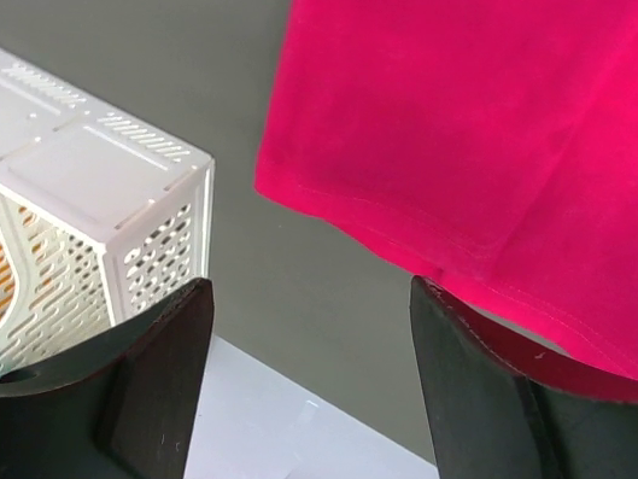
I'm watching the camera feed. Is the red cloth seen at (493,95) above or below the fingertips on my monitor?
above
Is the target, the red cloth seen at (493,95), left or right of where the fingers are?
right
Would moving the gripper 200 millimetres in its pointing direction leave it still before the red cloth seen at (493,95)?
no
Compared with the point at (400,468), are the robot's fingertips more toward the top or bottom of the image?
top
